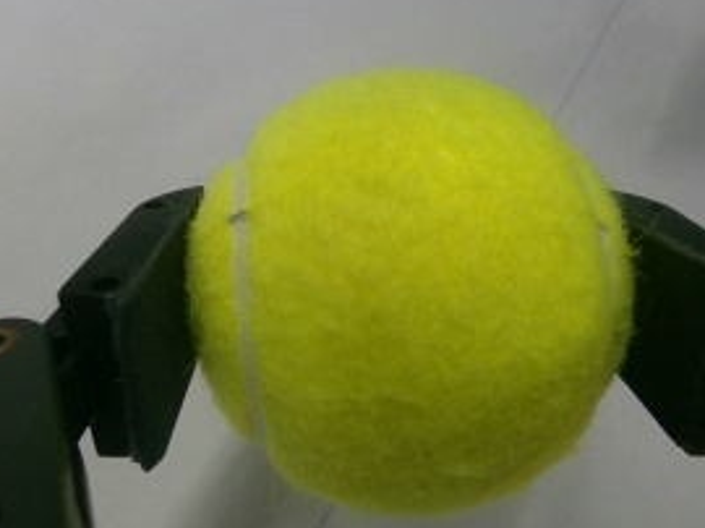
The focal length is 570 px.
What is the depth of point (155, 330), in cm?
8.0
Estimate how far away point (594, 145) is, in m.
0.204
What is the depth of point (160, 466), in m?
0.138
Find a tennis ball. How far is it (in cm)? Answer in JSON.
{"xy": [411, 283], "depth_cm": 5.5}
